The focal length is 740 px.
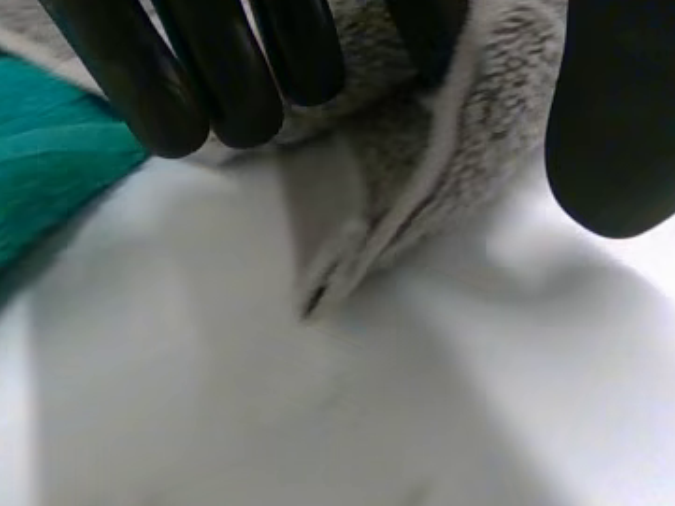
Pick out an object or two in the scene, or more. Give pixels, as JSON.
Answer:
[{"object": "towel", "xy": [507, 66]}]

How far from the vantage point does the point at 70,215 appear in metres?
0.202

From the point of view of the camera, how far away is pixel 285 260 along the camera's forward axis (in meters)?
0.187

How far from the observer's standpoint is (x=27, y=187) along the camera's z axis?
18.7cm

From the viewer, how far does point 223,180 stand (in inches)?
8.18

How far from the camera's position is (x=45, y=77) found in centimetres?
22.2

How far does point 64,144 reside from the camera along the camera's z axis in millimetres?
195

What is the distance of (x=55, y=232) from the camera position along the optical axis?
0.203m
